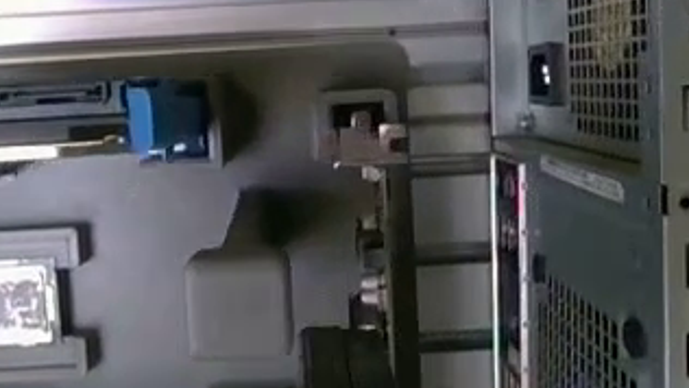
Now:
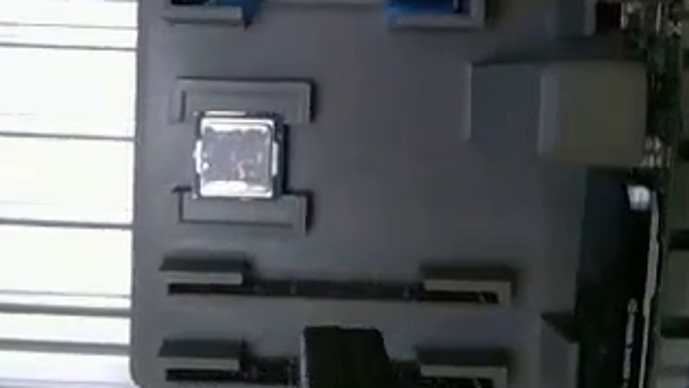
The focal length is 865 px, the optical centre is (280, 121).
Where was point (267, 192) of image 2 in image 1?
[46, 337]
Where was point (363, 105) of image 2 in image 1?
[135, 240]
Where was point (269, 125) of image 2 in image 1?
[41, 271]
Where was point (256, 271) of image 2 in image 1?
out of view
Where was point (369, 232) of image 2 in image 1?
[154, 363]
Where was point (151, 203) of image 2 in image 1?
out of view
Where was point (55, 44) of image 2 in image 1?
out of view
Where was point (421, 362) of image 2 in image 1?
out of view
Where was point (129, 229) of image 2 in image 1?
out of view
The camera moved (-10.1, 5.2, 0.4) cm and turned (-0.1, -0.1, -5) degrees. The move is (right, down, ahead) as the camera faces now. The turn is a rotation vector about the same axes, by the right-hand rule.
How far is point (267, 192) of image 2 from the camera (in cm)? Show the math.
Same point in image 1: (46, 337)
Lens distortion: small
With the camera's turn undone = (46, 337) rotated by (0.1, 0.1, 5) degrees = (30, 314)
Shift in x = 30 - 267 = -237 px
Pixels from centre = 30 - 280 = -250 px
Depth = (focal length · move right - pixels from centre · move ahead) / shift = (865 · (-10.1) - (-250) · 0.4) / (-237) = (-8736.5 - (-100)) / (-237) = -8636.5 / (-237) = 36.4 cm
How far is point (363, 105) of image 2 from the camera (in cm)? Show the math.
Same point in image 1: (135, 240)
Lens distortion: small
With the camera's turn undone = (135, 240) rotated by (0.1, 0.1, 5) degrees = (127, 225)
Shift in x = 127 - 363 = -236 px
Pixels from centre = 127 - 280 = -153 px
Depth = (focal length · move right - pixels from centre · move ahead) / shift = (865 · (-10.1) - (-153) · 0.4) / (-236) = (-8736.5 - (-61.2)) / (-236) = -8675.3 / (-236) = 36.8 cm
